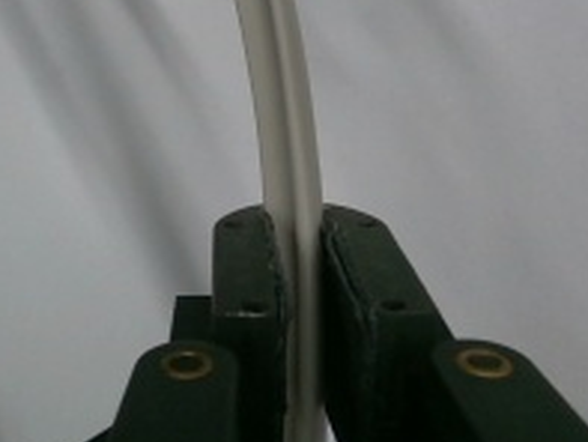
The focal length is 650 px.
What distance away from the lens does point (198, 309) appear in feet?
0.285

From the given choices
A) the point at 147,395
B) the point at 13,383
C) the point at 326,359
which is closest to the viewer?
the point at 147,395

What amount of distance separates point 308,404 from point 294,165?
0.121 ft

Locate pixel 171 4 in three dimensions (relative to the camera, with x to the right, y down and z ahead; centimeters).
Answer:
(-4.1, -7.3, 21.5)

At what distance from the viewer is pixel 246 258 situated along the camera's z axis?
3.53 inches

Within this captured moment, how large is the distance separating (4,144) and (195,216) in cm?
6.6

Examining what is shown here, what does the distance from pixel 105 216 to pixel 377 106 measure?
0.090m

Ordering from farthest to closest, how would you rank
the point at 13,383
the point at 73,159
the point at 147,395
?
the point at 73,159, the point at 13,383, the point at 147,395

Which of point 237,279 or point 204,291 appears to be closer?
point 237,279

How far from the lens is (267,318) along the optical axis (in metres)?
0.077

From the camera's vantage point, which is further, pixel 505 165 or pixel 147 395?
pixel 505 165

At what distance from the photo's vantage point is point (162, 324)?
17.9cm

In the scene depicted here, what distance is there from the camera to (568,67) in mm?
211

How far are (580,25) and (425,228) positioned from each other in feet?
0.288

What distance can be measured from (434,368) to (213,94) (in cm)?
15.0

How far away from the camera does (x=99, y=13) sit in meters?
0.213

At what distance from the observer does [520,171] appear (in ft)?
0.652

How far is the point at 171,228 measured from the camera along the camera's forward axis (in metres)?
0.189

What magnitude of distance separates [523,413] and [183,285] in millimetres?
131

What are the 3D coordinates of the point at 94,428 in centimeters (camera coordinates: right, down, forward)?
(-5.4, 5.6, 17.0)

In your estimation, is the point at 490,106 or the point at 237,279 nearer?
the point at 237,279

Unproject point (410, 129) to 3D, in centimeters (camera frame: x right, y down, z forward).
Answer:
(3.5, -2.8, 20.2)

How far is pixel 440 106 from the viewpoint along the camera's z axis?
20.5cm
